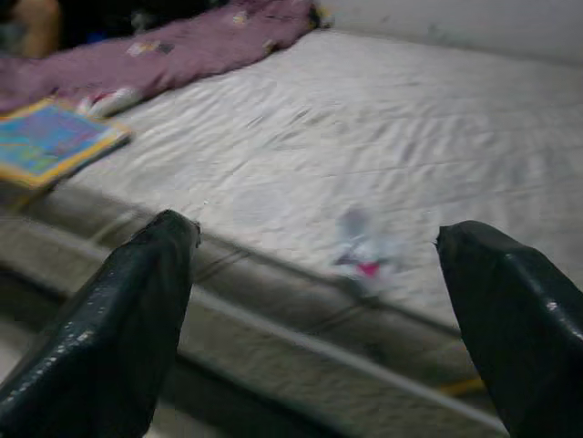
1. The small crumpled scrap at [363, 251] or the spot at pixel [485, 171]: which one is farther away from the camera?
The spot at pixel [485, 171] is the more distant one.
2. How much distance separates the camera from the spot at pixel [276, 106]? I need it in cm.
The camera is 77.1 cm from the spot at pixel [276, 106].
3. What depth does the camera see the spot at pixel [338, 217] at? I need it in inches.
18.0 in, roughly.
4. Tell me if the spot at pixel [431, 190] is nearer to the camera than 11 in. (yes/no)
no
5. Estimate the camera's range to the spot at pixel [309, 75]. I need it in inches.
Around 38.1 in.
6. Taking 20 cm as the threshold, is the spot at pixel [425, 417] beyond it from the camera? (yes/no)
yes
